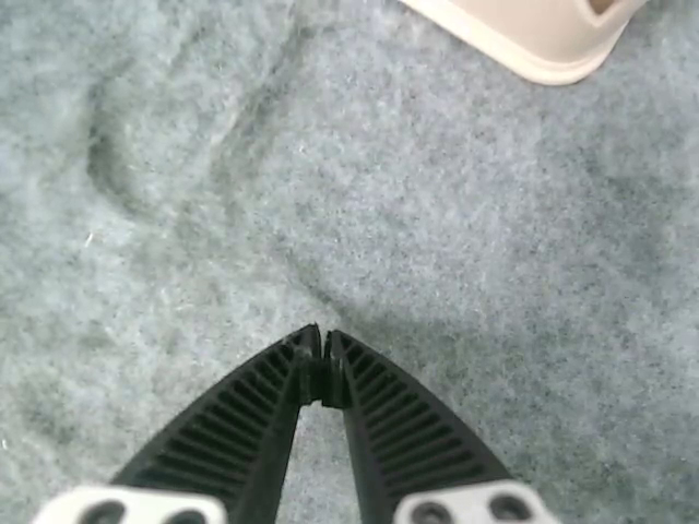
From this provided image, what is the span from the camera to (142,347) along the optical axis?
13.8 centimetres

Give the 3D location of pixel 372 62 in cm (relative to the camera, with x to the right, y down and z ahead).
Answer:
(0.9, -5.7, 14.7)

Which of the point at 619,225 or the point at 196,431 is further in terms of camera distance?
the point at 619,225

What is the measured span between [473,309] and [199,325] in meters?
0.078

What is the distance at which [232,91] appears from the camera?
0.476 ft

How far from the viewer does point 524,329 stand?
0.467 feet

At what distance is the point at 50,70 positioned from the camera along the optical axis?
144 mm

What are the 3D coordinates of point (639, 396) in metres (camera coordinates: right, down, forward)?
(0.084, 0.040, 0.141)

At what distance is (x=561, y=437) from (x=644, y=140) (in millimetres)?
89

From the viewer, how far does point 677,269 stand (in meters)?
0.145

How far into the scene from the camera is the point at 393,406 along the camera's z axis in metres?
0.098

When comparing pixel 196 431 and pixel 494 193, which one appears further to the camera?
pixel 494 193

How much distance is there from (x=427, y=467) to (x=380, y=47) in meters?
0.116

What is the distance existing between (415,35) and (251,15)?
49 millimetres

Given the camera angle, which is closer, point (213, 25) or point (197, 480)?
point (197, 480)

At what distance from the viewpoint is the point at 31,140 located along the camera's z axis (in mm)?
142

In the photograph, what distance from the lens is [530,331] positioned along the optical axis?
5.60 inches

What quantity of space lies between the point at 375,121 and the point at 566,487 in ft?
0.381

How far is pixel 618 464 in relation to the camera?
0.456ft

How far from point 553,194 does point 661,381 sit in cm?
6.1

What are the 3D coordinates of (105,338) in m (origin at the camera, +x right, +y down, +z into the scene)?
(-0.066, 0.023, 0.139)
